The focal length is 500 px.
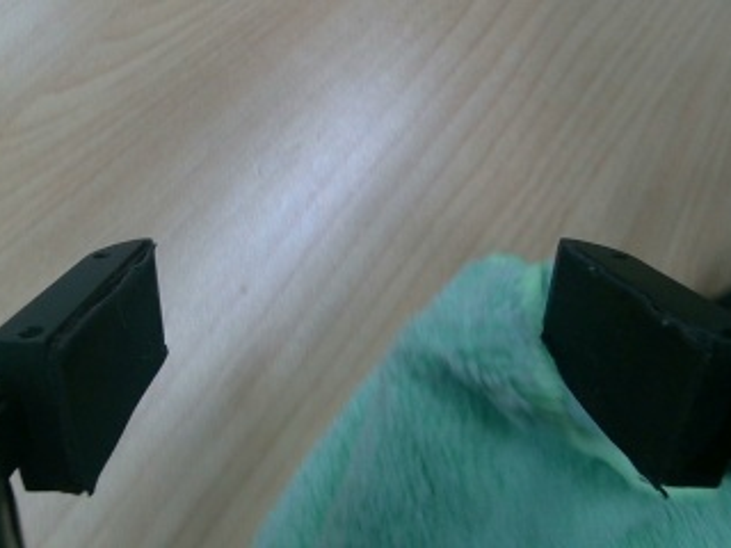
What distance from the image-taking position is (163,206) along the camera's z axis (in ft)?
0.54

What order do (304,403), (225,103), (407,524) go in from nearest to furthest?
(407,524)
(304,403)
(225,103)

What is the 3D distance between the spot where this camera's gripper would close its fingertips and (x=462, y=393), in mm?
41

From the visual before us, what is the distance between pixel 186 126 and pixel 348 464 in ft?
0.42

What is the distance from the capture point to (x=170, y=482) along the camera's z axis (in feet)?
0.47

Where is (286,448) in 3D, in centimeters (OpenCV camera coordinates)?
(-2.4, 5.3, 15.0)

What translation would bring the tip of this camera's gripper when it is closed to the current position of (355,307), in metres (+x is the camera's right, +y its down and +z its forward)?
(-0.004, 0.009, 0.052)

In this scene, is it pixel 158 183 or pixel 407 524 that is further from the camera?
pixel 158 183

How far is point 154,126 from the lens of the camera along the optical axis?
17.2 cm

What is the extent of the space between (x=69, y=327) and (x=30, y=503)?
0.10 meters

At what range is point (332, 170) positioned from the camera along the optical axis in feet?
0.58

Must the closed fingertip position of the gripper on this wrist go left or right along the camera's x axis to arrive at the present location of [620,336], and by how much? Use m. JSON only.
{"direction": "right", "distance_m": 0.043}

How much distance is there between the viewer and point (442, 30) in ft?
0.65

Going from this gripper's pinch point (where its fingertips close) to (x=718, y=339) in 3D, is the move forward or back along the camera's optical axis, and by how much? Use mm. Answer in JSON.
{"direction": "back", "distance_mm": 40}

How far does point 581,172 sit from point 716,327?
126 millimetres

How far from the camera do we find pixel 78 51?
176 millimetres

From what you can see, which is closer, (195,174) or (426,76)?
(195,174)

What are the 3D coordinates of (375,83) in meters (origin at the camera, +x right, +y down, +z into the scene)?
(0.003, -0.072, 0.188)

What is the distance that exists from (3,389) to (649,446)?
0.10m

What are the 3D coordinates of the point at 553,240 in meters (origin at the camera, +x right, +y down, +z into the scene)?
(0.066, -0.012, 0.180)

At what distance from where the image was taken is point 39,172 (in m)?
0.16

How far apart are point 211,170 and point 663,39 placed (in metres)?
0.19

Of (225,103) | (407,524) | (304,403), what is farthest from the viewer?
(225,103)

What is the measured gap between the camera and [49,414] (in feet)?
0.22

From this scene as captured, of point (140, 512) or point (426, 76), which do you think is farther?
point (426, 76)

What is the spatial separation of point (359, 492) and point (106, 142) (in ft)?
0.47

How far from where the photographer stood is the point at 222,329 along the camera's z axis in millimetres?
157
